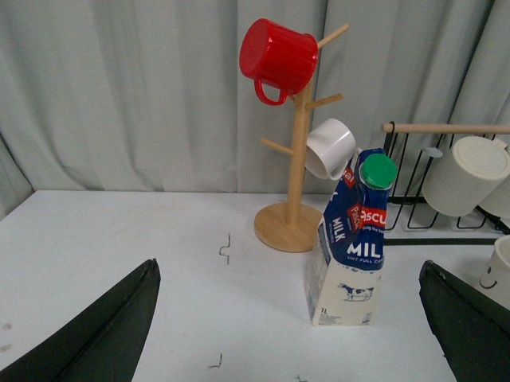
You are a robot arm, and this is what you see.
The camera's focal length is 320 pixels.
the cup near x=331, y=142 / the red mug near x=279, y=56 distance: 16 cm
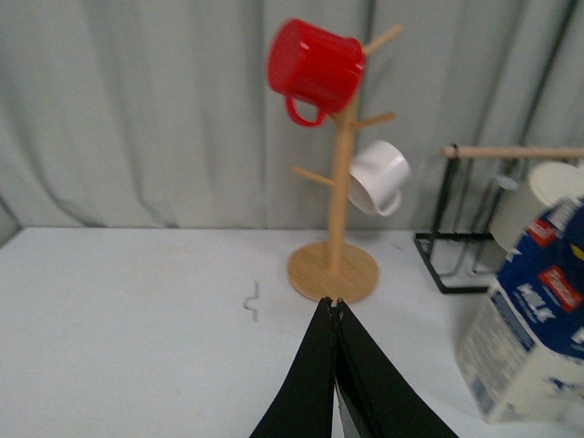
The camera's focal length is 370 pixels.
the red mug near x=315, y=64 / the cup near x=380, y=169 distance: 16 cm
